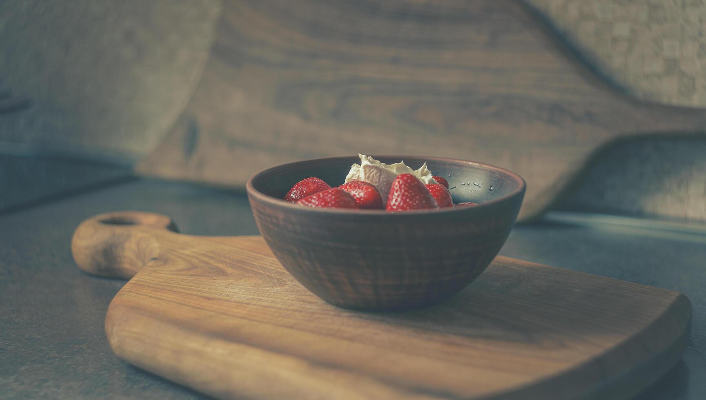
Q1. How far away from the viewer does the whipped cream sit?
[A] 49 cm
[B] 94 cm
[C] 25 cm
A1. A

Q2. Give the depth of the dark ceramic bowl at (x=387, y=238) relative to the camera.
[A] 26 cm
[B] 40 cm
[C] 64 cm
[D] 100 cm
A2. B

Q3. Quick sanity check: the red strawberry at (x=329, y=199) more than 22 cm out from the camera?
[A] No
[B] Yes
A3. B

